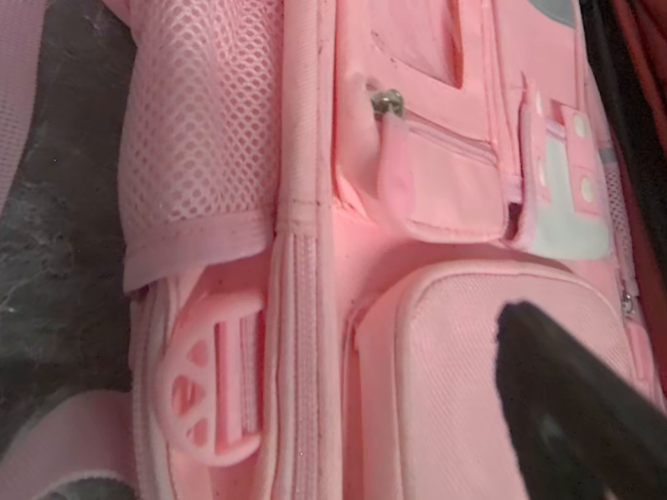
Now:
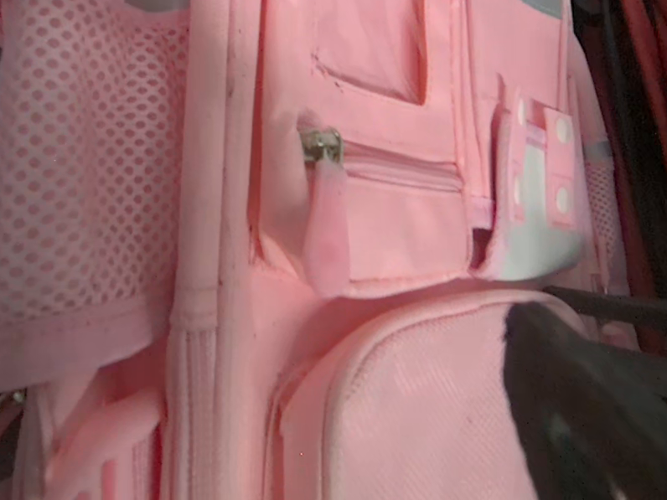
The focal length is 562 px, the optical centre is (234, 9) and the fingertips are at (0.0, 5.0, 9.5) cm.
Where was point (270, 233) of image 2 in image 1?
[346, 175]
